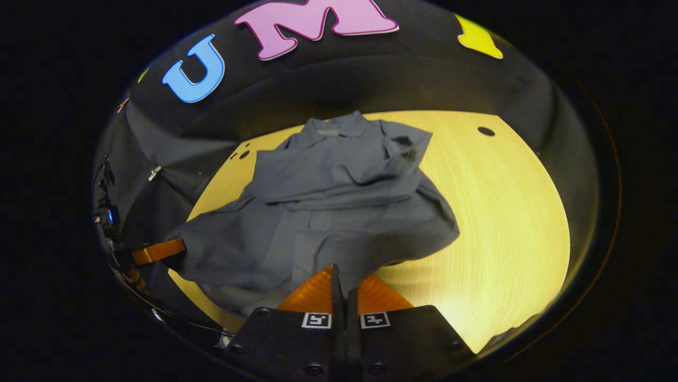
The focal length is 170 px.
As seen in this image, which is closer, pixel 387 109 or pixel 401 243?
pixel 401 243

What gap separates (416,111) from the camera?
18.34 inches

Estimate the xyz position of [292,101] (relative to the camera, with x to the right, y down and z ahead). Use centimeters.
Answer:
(-15.7, -34.9, 46.4)

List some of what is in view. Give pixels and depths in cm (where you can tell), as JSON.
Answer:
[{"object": "wooden table", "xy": [498, 223]}, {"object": "grey garment", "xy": [339, 212], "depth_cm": 29.6}]

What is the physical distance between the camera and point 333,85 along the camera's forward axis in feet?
1.30

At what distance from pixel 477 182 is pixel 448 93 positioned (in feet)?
1.13

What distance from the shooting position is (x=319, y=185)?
312 millimetres

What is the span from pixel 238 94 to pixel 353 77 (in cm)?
37.9

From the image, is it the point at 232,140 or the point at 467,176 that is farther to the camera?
the point at 232,140

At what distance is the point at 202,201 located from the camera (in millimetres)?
506

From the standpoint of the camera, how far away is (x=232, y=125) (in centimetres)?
55.5

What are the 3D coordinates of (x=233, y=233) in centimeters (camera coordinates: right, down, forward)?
(-24.1, 9.8, 32.1)

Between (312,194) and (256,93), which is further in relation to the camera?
(256,93)

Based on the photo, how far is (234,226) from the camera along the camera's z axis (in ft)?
1.10

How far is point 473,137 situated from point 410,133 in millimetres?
193

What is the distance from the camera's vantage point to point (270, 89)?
402 mm

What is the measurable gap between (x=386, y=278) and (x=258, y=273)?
211 millimetres

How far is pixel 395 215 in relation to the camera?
0.26 m
